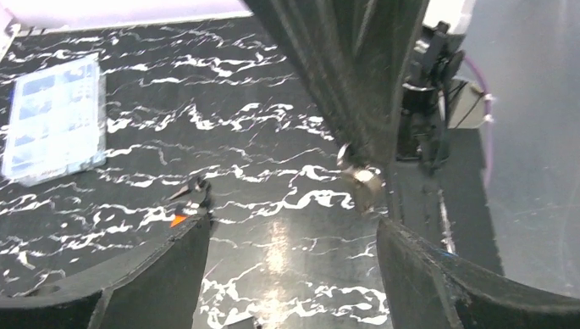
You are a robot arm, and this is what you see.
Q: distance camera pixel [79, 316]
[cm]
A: It's about 6.2 cm away.
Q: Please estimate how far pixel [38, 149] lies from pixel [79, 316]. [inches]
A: approx 23.4 in
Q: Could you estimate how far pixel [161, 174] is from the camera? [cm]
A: Looks like 53.4 cm.
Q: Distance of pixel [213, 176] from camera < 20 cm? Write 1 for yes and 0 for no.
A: 0
